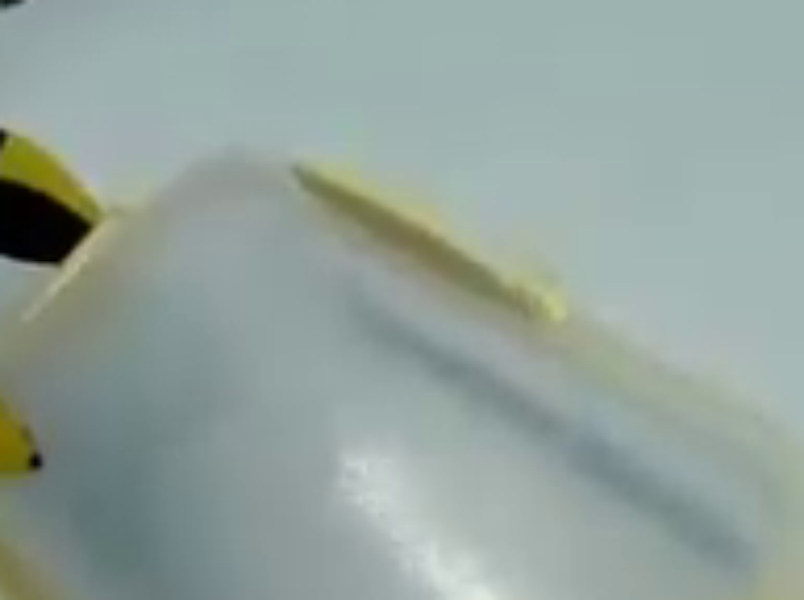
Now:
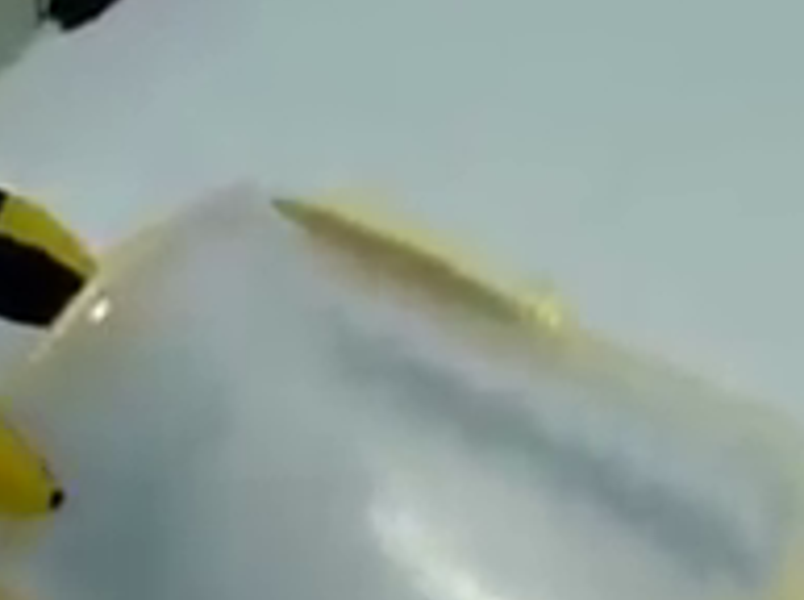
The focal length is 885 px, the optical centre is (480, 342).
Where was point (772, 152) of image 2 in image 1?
[520, 189]
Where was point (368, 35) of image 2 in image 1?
[228, 40]
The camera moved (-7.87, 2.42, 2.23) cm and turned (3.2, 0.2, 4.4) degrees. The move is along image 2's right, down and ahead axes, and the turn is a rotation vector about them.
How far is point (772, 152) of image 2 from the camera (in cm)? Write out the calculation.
Match in image 1: (520, 189)
Lens distortion: too large to triangulate
Depth ≈ 24.8 cm
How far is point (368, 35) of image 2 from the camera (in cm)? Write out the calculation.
Match in image 1: (228, 40)
Lens distortion: too large to triangulate
Depth ≈ 36.1 cm
